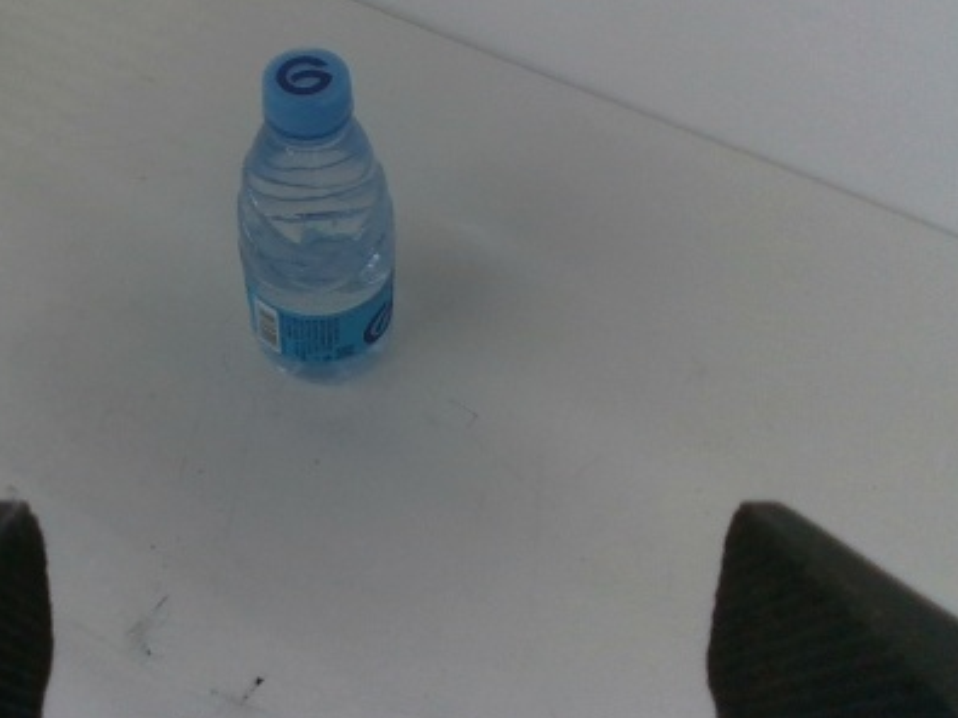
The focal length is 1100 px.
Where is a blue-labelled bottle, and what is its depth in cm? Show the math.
Pixel: (314, 204)
Endpoints: (238, 214), (391, 214)
Apparent size = 391 − 238 = 153 px
True size ≈ 6.0 cm
Depth = focal length × true size / apparent size = 1100 × 6.0 / 153 = 43.1 cm
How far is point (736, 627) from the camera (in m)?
0.112
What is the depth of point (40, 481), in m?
0.466
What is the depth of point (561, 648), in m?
0.423
